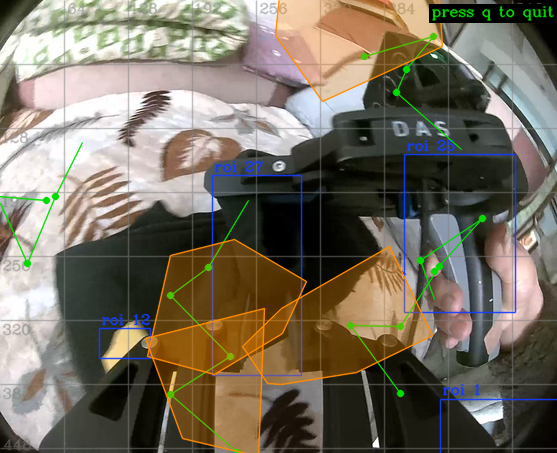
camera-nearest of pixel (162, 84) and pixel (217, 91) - Pixel (162, 84).
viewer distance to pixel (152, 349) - 6.1 cm.
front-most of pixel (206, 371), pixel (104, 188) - Pixel (206, 371).
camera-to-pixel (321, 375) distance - 17.5 cm.
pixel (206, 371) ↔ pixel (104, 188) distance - 23.5 cm.
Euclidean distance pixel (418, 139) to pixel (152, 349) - 10.8 cm.
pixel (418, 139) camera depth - 4.3 cm.
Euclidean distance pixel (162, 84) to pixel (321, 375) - 56.4 cm.
